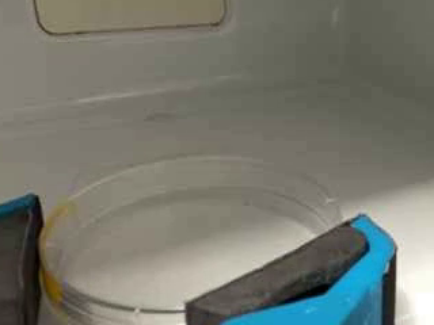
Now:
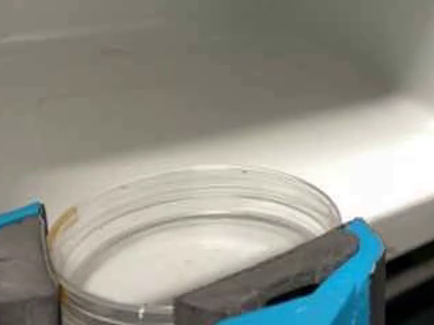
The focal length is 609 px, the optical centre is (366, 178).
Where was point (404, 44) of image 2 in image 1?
out of view
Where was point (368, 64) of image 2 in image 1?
out of view
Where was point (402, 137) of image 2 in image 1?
out of view
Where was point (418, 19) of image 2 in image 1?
out of view
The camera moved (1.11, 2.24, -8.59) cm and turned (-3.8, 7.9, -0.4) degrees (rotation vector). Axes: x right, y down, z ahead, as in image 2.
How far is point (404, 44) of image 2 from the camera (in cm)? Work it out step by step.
Same point in image 1: out of view, so can't triangulate
Depth ≈ 35.6 cm
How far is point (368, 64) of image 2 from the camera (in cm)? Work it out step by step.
Same point in image 1: out of view, so can't triangulate
Depth ≈ 38.7 cm
